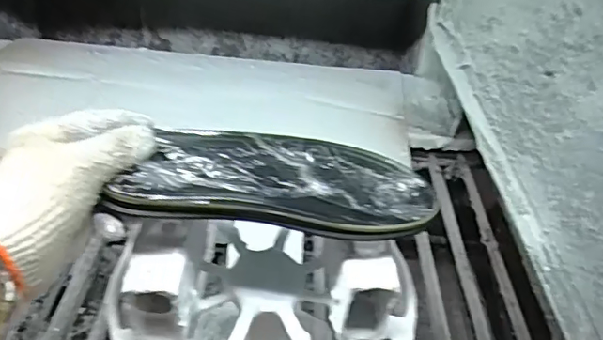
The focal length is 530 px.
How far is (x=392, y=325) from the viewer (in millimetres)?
478

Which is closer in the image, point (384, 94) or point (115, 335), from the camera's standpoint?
point (115, 335)

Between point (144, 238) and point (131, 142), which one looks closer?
point (131, 142)

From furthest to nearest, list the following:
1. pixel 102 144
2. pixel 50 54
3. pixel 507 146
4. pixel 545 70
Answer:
pixel 50 54
pixel 507 146
pixel 545 70
pixel 102 144

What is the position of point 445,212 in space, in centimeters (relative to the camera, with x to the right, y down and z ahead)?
(29.7, 8.8, 108.2)

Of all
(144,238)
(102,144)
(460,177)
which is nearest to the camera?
(102,144)

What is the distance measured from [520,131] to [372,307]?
512mm

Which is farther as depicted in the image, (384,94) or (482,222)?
(384,94)

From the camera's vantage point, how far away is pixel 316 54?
1837 millimetres

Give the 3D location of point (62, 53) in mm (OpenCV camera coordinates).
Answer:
(-619, -303, 1362)

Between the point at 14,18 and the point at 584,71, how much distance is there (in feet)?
5.424

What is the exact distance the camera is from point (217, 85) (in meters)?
1.219

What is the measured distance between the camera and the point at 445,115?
122.8 cm

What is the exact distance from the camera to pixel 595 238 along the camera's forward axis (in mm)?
640

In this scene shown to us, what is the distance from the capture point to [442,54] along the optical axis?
1.261 meters

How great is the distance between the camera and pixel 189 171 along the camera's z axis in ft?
1.295

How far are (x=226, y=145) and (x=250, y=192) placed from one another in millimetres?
55

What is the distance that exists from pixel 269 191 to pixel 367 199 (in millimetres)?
84

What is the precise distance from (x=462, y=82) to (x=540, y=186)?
0.401m

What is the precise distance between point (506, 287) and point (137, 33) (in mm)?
1580

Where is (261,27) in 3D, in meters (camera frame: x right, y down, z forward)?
(-0.138, -0.491, 1.816)

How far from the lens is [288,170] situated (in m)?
0.430

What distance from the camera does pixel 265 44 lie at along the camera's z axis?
72.77 inches
